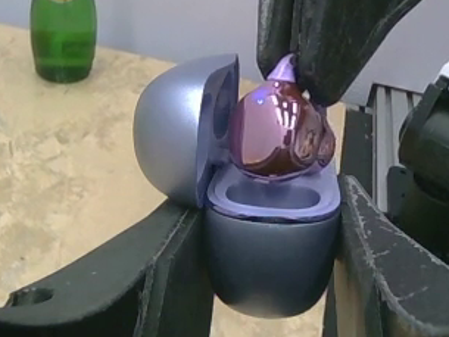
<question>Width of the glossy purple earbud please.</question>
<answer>19 mm</answer>
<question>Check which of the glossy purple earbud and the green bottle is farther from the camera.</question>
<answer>The green bottle</answer>
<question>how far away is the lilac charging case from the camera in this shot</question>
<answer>106 mm</answer>
